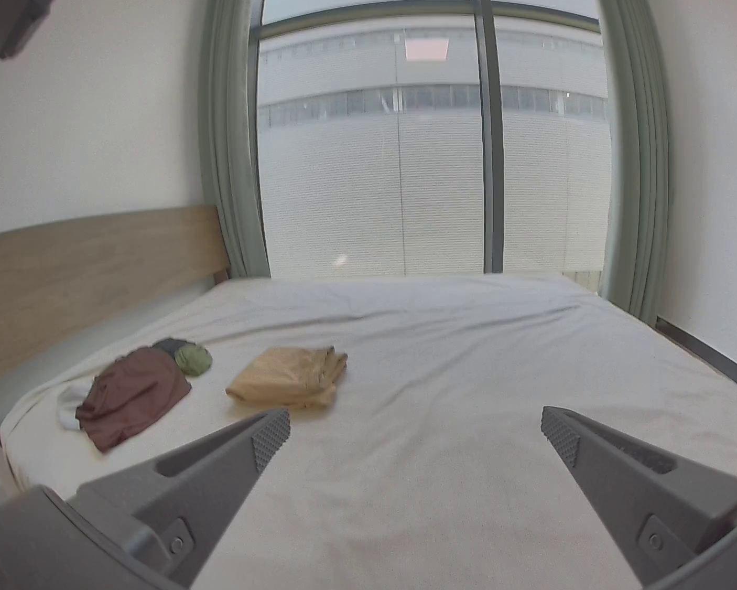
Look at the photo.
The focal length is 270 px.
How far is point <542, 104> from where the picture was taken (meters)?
Somewhere near 1.086 meters.
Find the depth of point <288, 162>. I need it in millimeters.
1547 millimeters, roughly.
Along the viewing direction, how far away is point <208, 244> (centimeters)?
Estimated at 149.4 centimeters.
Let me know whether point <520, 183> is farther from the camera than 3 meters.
Nope.
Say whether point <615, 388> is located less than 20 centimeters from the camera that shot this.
Nope.
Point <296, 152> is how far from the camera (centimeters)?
I'd say 152.1 centimeters.
